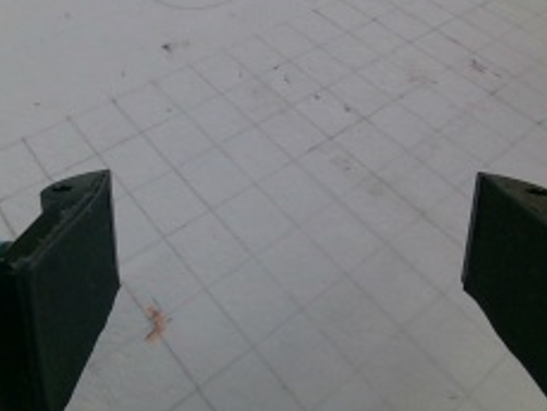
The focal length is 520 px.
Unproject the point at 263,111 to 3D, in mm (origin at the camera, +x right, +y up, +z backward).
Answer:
(-4, 40, -217)

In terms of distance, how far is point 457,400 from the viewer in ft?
0.496

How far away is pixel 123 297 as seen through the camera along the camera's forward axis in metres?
0.158

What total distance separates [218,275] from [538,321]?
0.332 ft

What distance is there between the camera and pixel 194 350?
0.495 ft

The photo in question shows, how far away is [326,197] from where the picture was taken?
193 mm

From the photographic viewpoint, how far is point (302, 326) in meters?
0.159

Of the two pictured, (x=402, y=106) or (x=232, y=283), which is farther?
(x=402, y=106)

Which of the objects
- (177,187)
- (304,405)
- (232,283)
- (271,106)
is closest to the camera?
(304,405)

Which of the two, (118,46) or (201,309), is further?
(118,46)

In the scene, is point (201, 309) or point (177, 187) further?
point (177, 187)

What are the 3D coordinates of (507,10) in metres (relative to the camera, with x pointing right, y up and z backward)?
(0.129, 0.108, -0.288)

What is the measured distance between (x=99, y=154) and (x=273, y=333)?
95 mm

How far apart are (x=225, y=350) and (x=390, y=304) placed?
54 millimetres

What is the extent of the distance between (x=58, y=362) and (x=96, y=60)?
0.184 metres

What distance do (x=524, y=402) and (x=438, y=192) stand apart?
0.252ft

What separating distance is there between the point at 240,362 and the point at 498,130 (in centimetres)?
15.0

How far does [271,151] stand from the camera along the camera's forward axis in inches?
8.01

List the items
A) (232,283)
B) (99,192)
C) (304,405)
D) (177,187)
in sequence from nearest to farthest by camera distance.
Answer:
1. (99,192)
2. (304,405)
3. (232,283)
4. (177,187)

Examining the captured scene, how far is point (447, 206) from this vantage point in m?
0.196

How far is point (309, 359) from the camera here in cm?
15.3

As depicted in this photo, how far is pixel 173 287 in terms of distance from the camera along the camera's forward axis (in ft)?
0.532

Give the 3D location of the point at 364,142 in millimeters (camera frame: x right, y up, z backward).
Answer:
(36, 26, -212)
